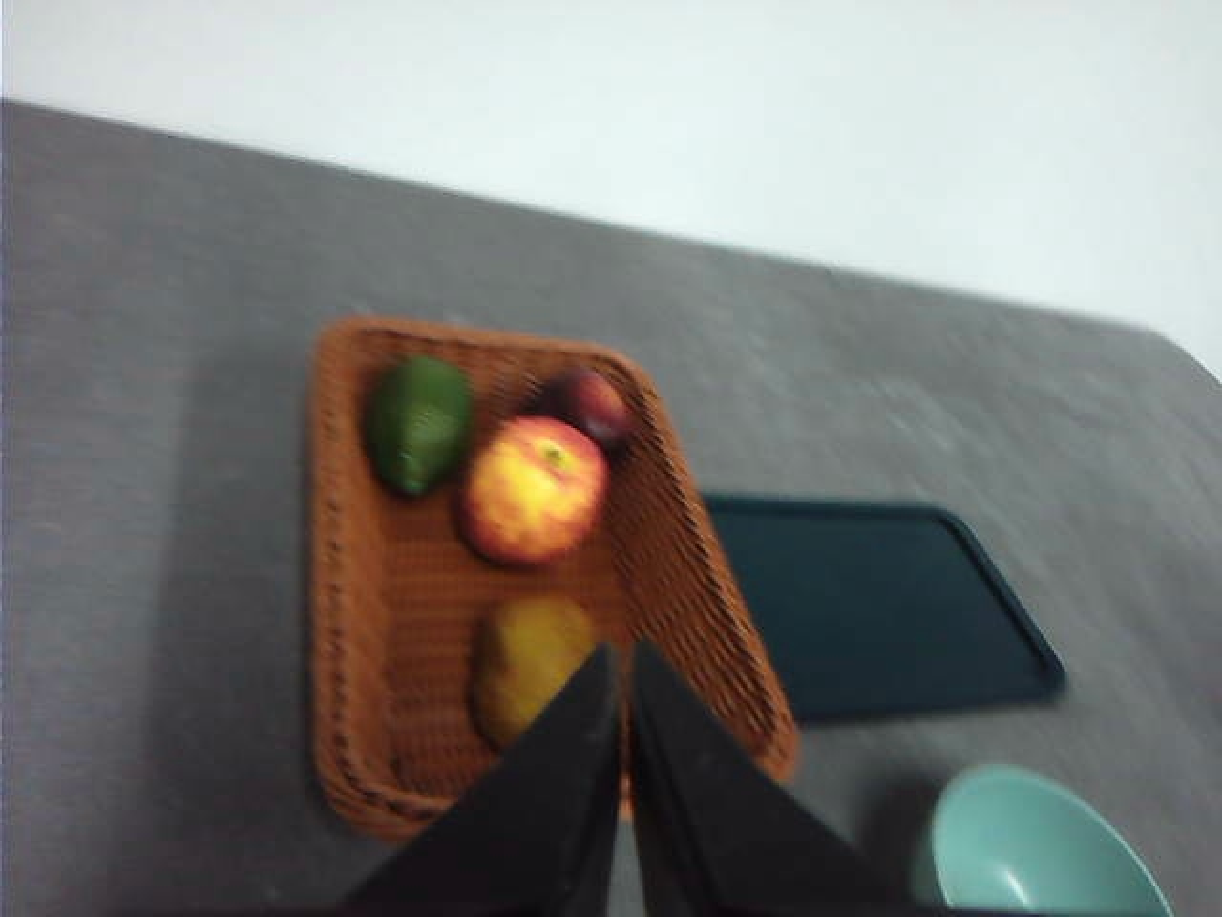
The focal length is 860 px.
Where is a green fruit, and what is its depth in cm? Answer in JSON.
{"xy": [417, 421], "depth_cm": 43.5}
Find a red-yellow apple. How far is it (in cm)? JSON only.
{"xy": [537, 482], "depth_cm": 41.0}
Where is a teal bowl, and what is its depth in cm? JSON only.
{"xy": [1012, 841], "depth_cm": 42.3}
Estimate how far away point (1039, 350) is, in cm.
95.0
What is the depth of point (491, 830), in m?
0.077
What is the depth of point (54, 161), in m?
0.585
